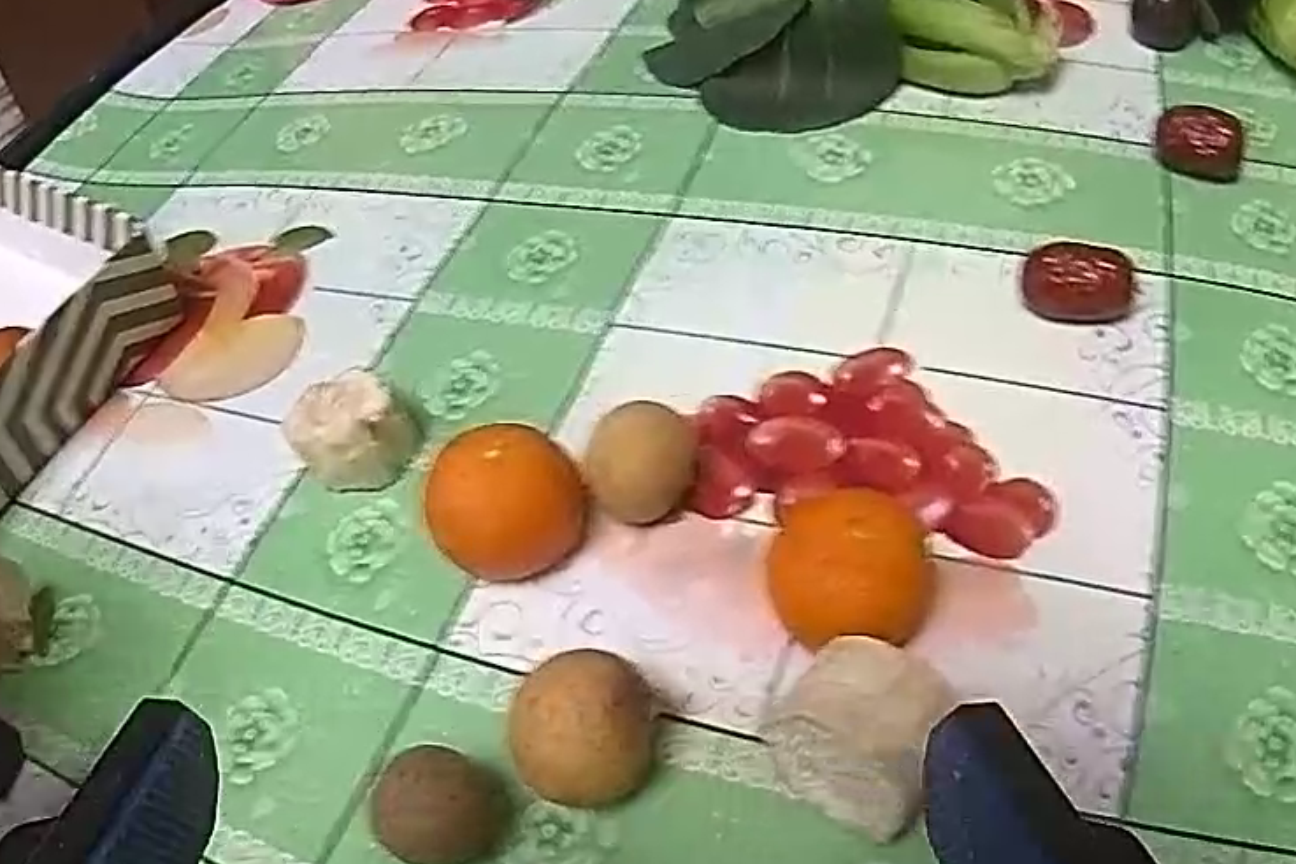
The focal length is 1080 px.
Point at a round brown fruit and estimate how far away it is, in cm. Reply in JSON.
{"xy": [580, 717], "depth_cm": 17.2}
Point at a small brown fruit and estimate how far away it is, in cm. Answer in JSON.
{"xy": [638, 455], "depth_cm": 21.4}
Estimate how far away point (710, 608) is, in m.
0.207
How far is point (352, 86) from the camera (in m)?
0.395
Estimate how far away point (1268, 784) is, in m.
0.152
